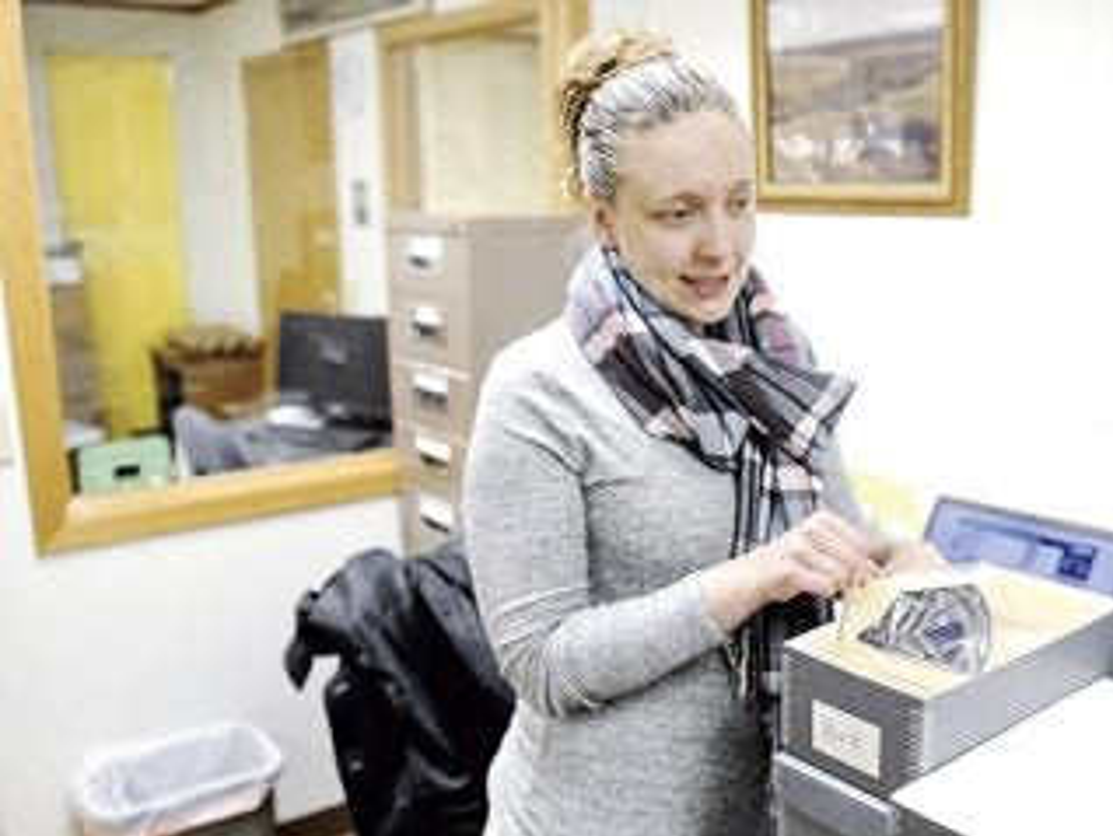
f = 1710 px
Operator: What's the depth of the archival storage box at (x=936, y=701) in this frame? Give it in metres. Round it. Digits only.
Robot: 1.3
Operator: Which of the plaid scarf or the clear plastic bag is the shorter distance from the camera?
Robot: plaid scarf
